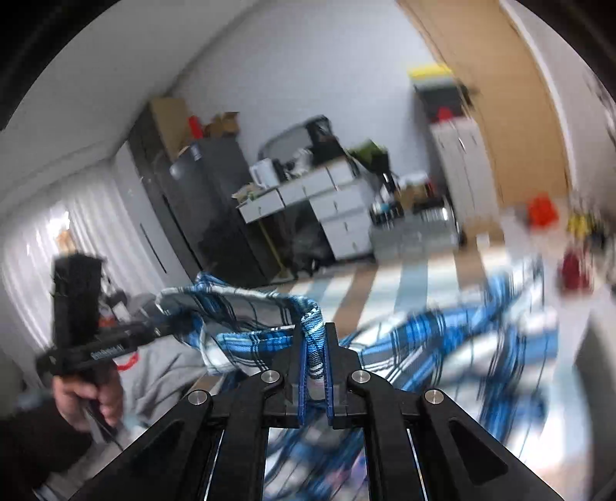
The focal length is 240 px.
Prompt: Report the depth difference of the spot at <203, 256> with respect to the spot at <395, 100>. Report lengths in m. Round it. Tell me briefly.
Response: Just about 0.9 m.

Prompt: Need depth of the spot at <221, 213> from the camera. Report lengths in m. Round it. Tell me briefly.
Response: About 1.8 m.

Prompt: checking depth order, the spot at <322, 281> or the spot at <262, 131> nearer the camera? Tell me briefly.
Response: The spot at <322, 281>, I think.

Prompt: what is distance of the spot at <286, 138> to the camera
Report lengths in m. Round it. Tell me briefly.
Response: Roughly 1.7 m from the viewpoint.

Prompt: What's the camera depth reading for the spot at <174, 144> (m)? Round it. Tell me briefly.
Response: 1.8 m, roughly.

